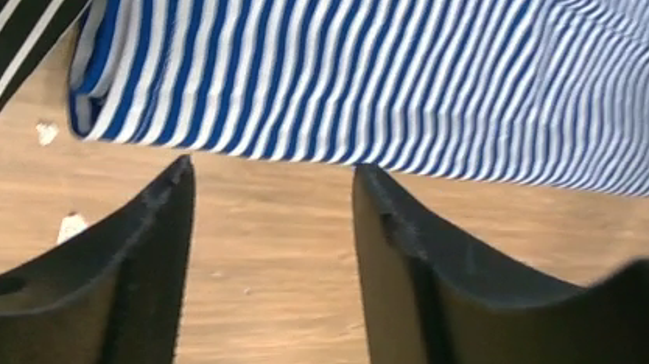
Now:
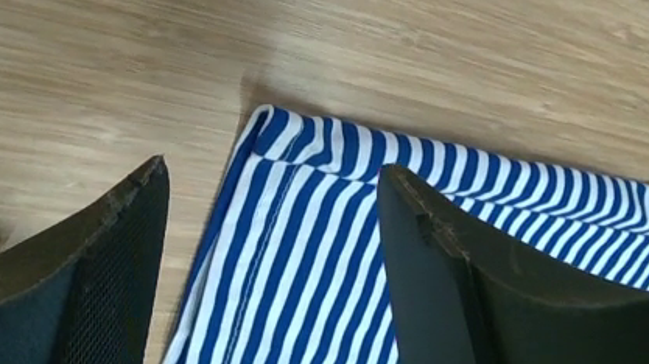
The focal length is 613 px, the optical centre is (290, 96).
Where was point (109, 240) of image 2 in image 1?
on the gripper
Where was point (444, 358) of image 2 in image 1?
on the gripper
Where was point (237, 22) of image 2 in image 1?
out of view
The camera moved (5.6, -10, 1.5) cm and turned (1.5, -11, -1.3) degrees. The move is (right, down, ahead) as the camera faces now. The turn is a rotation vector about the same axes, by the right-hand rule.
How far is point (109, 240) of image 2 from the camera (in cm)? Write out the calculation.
Same point in image 1: it moves with the camera, so can't triangulate
Estimated depth ≈ 9.5 cm
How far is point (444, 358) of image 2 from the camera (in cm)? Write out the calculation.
Same point in image 1: it moves with the camera, so can't triangulate
Estimated depth ≈ 9.0 cm
